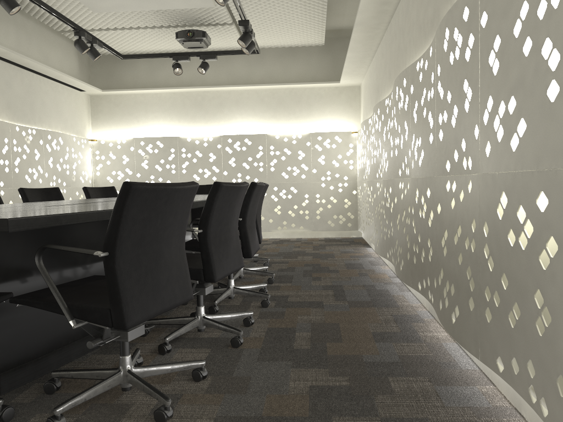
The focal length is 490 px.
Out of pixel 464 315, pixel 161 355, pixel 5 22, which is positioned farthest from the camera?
pixel 5 22

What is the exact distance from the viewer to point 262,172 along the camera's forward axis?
6495 millimetres

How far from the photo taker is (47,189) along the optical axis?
3.86 m

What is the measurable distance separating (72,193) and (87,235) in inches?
168

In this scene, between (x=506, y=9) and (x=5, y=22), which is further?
(x=5, y=22)

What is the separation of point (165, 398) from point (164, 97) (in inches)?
225

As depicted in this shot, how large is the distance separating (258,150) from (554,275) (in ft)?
18.0

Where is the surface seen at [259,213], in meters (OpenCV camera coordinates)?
(-0.16, 0.02, 3.61)

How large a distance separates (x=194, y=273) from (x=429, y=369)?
1056 millimetres

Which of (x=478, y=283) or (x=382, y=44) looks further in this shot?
(x=382, y=44)

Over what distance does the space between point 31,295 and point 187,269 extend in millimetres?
528

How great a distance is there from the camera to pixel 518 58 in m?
1.33

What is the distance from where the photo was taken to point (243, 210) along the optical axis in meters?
2.83

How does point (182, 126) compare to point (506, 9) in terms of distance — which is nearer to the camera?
point (506, 9)

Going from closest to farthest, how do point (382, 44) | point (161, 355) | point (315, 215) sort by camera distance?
1. point (161, 355)
2. point (382, 44)
3. point (315, 215)

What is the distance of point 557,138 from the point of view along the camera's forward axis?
1.12 metres

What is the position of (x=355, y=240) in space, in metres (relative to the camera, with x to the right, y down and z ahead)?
(0.95, 0.38, 6.24)

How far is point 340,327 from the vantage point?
98.2 inches

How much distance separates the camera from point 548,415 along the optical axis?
122cm

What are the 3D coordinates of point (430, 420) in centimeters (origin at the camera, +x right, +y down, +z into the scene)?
(46, 64, 150)

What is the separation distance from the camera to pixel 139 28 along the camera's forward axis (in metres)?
5.41

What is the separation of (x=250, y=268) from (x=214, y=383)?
1995 mm

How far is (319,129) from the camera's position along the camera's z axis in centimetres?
655
